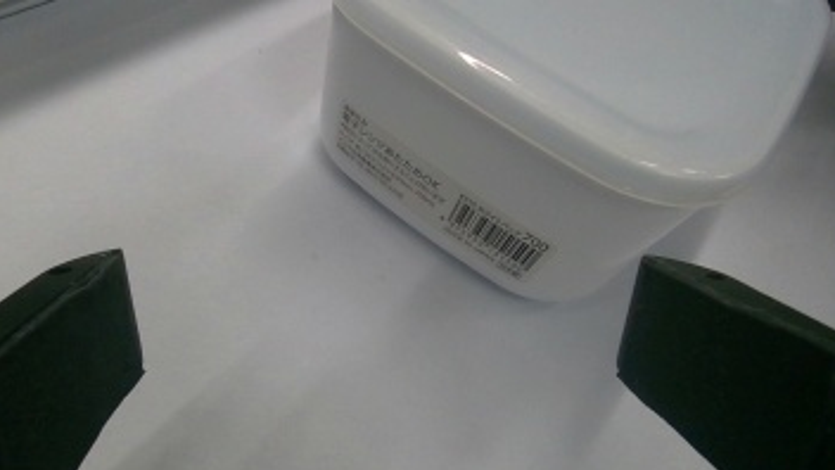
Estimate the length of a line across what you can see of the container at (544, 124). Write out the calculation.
Actual size ≈ 10.7 cm
Opposite edges: (328, 149), (769, 149)
Size in pixels = 769 - 328 = 441 px
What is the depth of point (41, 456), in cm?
6.6
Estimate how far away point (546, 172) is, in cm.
11.4
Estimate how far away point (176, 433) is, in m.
0.12
